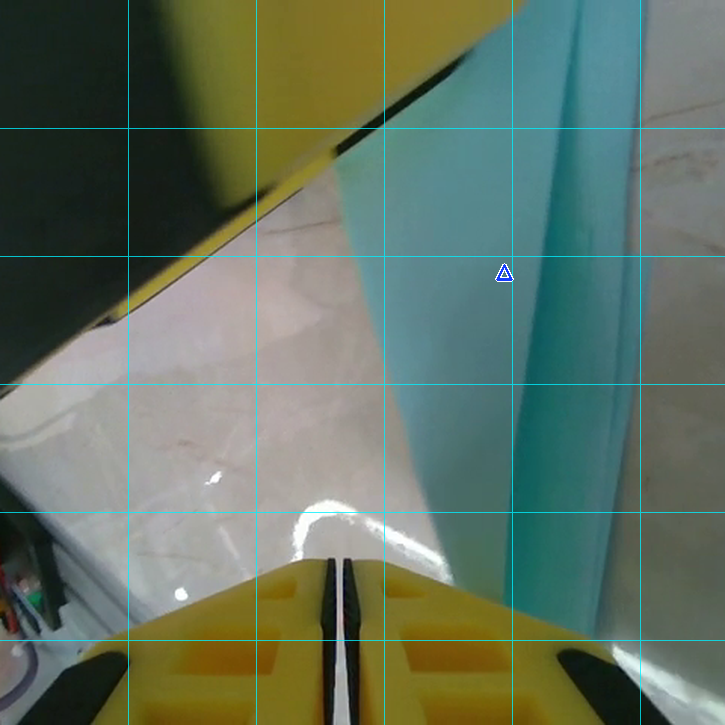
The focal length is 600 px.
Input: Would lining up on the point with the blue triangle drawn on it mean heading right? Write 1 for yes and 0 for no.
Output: 1
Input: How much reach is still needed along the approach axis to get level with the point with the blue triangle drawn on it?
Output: 1.4 centimetres.
